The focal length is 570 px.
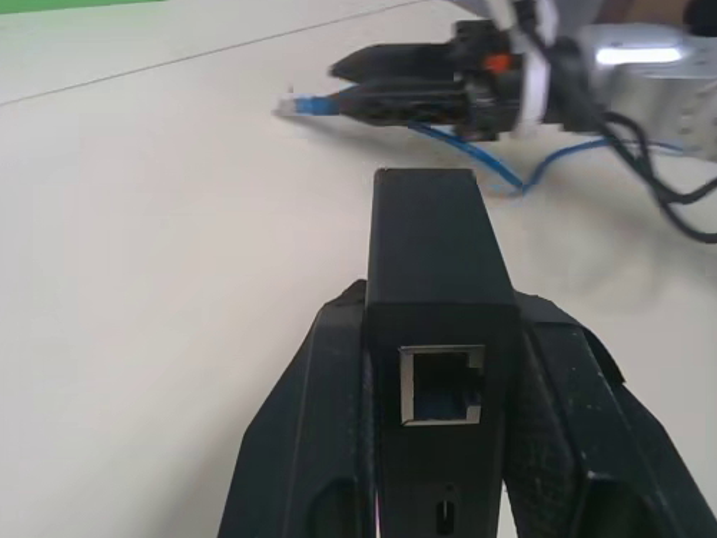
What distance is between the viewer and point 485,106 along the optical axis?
0.912ft

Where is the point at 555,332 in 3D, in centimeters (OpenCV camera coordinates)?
(2.6, 0.8, 7.2)

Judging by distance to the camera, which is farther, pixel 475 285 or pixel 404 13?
pixel 404 13

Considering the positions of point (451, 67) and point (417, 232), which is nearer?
point (417, 232)

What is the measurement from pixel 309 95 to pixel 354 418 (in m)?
0.313

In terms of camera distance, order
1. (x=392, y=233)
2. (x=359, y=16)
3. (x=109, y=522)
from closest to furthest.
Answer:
(x=392, y=233) < (x=109, y=522) < (x=359, y=16)

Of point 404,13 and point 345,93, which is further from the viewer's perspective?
point 404,13

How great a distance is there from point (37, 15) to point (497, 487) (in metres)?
0.362

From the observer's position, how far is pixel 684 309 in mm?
310

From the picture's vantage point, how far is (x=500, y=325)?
0.071m

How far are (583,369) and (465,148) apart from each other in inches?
11.90

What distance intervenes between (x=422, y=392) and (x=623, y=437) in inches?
1.00

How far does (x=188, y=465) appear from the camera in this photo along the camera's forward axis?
0.165 m

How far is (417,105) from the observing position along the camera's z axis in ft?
0.966

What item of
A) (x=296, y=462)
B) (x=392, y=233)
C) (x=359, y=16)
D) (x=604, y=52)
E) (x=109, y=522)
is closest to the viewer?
(x=296, y=462)

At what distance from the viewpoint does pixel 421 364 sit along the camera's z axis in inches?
2.92

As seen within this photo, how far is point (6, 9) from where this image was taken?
317 mm

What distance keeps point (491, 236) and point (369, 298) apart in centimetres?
2.6

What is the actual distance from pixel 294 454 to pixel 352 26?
17.91 inches

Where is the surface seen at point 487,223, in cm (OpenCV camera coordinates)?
(2.1, -0.7, 9.2)

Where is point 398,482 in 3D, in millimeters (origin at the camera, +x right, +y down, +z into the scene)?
(6, 31, 81)

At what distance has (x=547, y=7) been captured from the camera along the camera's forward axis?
0.250 m

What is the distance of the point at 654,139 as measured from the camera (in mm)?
300
